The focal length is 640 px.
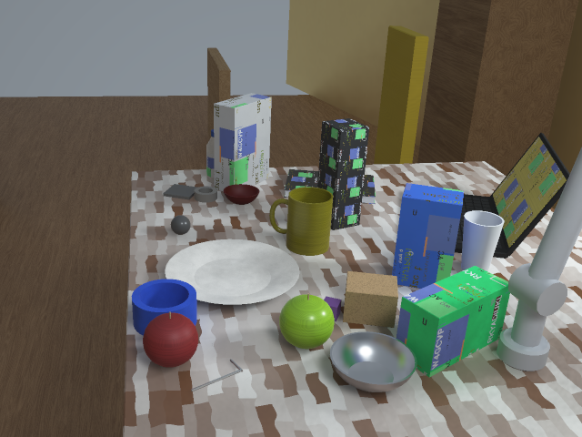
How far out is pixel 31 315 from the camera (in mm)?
2372

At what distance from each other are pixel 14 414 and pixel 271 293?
1.237 m

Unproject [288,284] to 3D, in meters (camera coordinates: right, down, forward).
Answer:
(-0.004, 0.113, 1.093)

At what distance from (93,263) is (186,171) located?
1.324 m

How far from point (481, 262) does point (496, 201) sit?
33.7cm

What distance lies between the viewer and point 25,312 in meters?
2.387

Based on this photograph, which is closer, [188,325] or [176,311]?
[188,325]

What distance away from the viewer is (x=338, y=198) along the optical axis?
131.4cm

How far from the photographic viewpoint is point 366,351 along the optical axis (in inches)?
36.82

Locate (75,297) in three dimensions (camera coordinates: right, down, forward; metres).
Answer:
(-0.852, 0.311, 2.503)

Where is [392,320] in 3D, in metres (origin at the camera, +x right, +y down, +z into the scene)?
(0.160, 0.160, 1.012)

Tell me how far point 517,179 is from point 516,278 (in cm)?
56.0

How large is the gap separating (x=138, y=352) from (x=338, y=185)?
1.834ft

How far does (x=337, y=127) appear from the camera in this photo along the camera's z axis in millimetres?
1266

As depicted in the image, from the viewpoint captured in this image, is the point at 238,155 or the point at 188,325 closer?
the point at 188,325

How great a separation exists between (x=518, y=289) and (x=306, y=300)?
302 mm

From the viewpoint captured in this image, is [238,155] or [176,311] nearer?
[176,311]

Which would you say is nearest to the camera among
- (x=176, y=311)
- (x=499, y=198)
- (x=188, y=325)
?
(x=188, y=325)

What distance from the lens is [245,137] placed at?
4.819ft

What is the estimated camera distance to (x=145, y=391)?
2.788ft

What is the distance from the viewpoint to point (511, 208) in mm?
1358

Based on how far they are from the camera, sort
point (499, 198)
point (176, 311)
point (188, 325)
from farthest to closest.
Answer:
1. point (499, 198)
2. point (176, 311)
3. point (188, 325)

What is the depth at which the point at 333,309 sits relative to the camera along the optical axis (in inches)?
40.14
